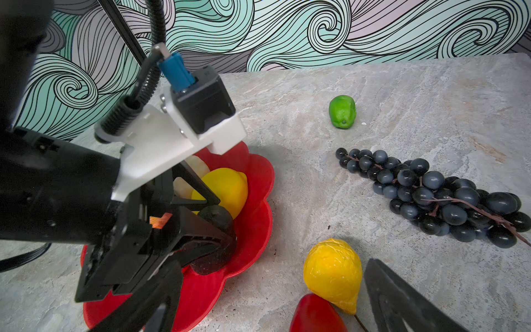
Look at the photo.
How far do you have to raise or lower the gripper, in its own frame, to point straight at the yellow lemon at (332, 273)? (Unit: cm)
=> Shift 6.9 cm down.
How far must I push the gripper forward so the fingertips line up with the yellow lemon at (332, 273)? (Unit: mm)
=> Roughly 45 mm ahead of the tips.
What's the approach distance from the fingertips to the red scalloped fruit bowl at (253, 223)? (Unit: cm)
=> Around 12.0 cm forward.
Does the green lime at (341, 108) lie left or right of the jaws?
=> Should be right.
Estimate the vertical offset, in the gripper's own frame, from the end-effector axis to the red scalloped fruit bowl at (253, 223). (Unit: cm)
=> Move the gripper 8.4 cm down.
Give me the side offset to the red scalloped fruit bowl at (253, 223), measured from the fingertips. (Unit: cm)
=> Something like 2.3 cm left.
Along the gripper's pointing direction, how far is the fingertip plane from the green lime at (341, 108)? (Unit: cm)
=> 27.3 cm in the pointing direction.
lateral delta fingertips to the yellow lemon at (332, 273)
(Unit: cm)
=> Close to 5.4 cm right.
